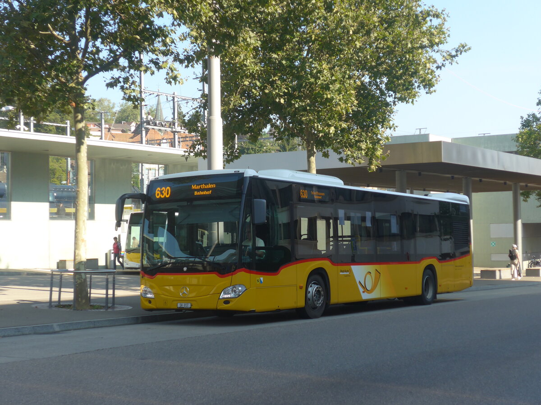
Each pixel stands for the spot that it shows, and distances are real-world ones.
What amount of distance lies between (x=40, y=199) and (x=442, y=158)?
65.9ft

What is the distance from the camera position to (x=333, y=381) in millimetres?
7051

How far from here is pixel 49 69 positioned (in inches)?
525

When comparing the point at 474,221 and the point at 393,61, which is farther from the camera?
the point at 474,221

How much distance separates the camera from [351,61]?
21125mm

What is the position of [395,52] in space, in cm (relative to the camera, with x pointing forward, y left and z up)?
(2208, -419, 502)

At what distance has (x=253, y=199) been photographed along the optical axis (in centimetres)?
1242

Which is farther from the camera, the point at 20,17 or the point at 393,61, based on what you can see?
the point at 393,61

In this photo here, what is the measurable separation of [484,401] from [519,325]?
6.66 meters

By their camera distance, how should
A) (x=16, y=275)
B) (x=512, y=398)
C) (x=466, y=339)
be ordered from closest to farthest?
(x=512, y=398) → (x=466, y=339) → (x=16, y=275)

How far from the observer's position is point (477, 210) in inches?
2151

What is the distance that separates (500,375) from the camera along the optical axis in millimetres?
7551

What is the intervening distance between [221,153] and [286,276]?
4.07m

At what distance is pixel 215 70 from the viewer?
15.9m

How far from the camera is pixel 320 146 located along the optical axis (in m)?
21.5

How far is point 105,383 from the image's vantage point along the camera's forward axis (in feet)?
22.8

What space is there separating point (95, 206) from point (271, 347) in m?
28.3

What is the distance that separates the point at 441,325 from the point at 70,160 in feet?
90.0

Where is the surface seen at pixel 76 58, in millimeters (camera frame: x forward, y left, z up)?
(13891, 4092, 3046)

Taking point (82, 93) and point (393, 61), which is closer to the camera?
point (82, 93)

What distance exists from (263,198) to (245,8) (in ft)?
15.0

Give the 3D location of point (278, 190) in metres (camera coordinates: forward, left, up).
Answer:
(13.14, -0.16, 0.25)

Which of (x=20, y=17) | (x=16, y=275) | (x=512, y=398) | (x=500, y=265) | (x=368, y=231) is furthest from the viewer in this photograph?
(x=500, y=265)
